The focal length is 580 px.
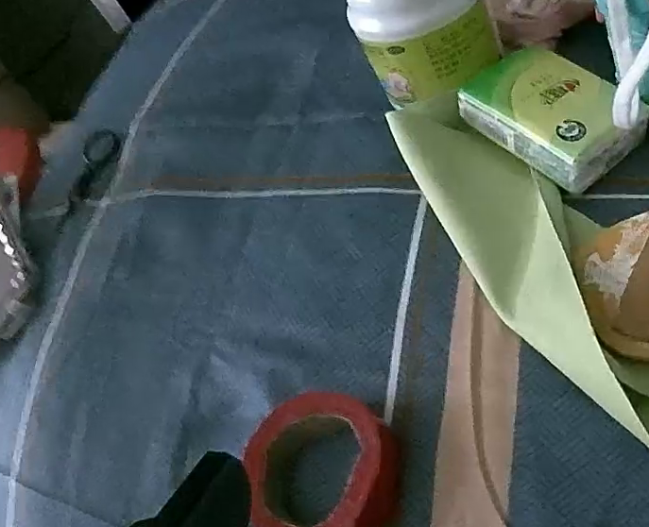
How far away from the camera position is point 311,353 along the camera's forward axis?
22.3 centimetres

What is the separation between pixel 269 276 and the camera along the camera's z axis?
25.3cm

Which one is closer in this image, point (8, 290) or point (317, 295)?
point (317, 295)

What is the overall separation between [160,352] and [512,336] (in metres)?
0.158

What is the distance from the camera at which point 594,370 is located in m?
0.151

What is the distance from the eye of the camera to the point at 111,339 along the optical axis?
0.277 m

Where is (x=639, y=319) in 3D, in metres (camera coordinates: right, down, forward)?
(0.093, 0.017, 0.154)

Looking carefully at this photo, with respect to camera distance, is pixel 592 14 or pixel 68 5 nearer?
pixel 592 14

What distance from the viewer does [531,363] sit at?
0.592 feet

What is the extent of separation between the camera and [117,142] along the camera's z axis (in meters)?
0.361

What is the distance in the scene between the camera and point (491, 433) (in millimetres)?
175

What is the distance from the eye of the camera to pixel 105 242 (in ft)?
1.036

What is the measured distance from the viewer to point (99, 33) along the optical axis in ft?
2.864

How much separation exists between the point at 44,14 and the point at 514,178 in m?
0.803

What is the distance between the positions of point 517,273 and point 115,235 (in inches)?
8.77

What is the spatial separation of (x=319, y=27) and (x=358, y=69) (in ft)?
0.173

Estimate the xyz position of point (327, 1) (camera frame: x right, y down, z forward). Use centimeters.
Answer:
(-0.6, -16.5, 34.4)

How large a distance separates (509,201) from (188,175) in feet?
0.583

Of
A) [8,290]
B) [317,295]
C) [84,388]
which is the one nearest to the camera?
[317,295]

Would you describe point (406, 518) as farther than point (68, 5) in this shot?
No

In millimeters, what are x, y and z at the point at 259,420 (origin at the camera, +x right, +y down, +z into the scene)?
(-27, 59, 218)

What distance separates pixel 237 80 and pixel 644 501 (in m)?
0.303

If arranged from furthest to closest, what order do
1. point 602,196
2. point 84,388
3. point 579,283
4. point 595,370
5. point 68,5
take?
point 68,5, point 84,388, point 602,196, point 579,283, point 595,370
